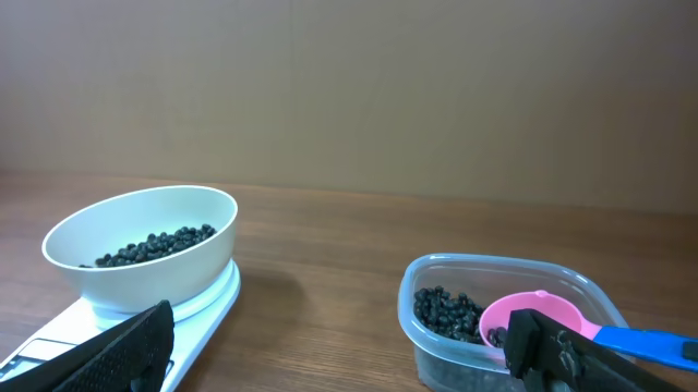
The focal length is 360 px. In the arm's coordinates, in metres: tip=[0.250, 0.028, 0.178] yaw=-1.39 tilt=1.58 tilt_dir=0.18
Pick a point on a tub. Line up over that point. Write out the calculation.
Tub: at (435, 272)
Where the gripper would land: below the picture
Offset right in the picture ≈ 0.081 m
Offset up in the picture ≈ 0.197 m
Picture right, in the arm's axes = (cos(yaw), sin(yaw)) = (cos(-1.39), sin(-1.39)) = (0.180, -0.984)
Picture up, in the arm's axes = (-sin(yaw), cos(yaw)) = (0.984, 0.180)
Move = offset right × picture right + offset up × picture up = 0.081 × (0.180, -0.984) + 0.197 × (0.984, 0.180) = (0.208, -0.044) m
Goal = tip + move = (0.250, 0.028) + (0.208, -0.044) = (0.458, -0.016) m
Length of the move = √(0.208² + (-0.044)²) = 0.213 m
Lined up before moving (within 0.02 m)? 0.213 ≥ 0.02, so no
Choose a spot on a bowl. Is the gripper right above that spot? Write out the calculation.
Bowl: at (153, 272)
Where the gripper would land: below the picture
Offset right in the picture ≈ -0.154 m
Offset up in the picture ≈ 0.156 m
Picture right, in the arm's axes = (cos(yaw), sin(yaw)) = (cos(-1.39), sin(-1.39)) = (0.180, -0.984)
Picture up, in the arm's axes = (-sin(yaw), cos(yaw)) = (0.984, 0.180)
Move = offset right × picture right + offset up × picture up = -0.154 × (0.180, -0.984) + 0.156 × (0.984, 0.180) = (0.126, 0.180) m
Goal = tip + move = (0.250, 0.028) + (0.126, 0.180) = (0.376, 0.208) m
Length of the move = √(0.126² + 0.180²) = 0.220 m
Lined up (within 0.02 m)? 0.220 ≥ 0.02, so no
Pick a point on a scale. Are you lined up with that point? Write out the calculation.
Scale: at (213, 298)
Where the gripper would land: below the picture
Offset right in the picture ≈ -0.130 m
Offset up in the picture ≈ 0.196 m
Picture right, in the arm's axes = (cos(yaw), sin(yaw)) = (cos(-1.39), sin(-1.39)) = (0.180, -0.984)
Picture up, in the arm's axes = (-sin(yaw), cos(yaw)) = (0.984, 0.180)
Move = offset right × picture right + offset up × picture up = -0.130 × (0.180, -0.984) + 0.196 × (0.984, 0.180) = (0.169, 0.163) m
Goal = tip + move = (0.250, 0.028) + (0.169, 0.163) = (0.419, 0.191) m
Length of the move = √(0.169² + 0.163²) = 0.235 m
Lined up (within 0.02 m)? 0.235 ≥ 0.02, so no
